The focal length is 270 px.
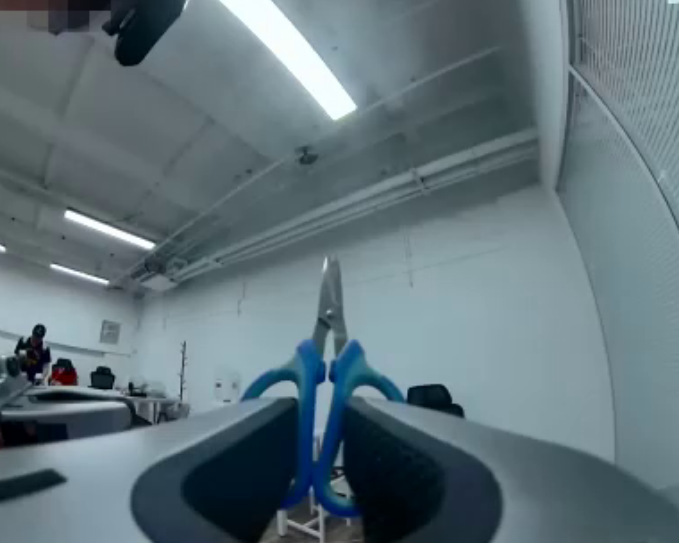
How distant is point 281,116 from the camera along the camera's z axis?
2578 millimetres

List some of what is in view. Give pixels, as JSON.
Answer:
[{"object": "scissors", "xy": [324, 377]}]

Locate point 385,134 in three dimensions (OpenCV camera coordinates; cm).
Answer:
(44.9, -130.1, 241.6)

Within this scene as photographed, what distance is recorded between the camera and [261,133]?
2.736 metres

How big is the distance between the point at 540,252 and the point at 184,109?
3670mm

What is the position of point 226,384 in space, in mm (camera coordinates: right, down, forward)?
(-1525, 1561, 3349)

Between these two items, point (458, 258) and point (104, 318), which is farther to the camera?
point (104, 318)

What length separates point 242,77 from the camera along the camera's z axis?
2146mm

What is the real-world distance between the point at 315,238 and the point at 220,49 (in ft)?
7.508

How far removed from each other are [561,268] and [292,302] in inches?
108.07

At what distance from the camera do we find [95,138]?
2.407 meters

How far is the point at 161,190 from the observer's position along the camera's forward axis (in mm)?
3349

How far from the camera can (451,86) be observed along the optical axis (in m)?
2.161

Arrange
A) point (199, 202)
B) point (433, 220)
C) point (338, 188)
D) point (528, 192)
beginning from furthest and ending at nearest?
point (199, 202) → point (338, 188) → point (433, 220) → point (528, 192)

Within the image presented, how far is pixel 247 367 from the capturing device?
3376 millimetres

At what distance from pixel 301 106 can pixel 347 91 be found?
116.7 centimetres

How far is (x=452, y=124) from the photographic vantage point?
245.5cm

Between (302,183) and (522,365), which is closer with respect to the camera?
(522,365)
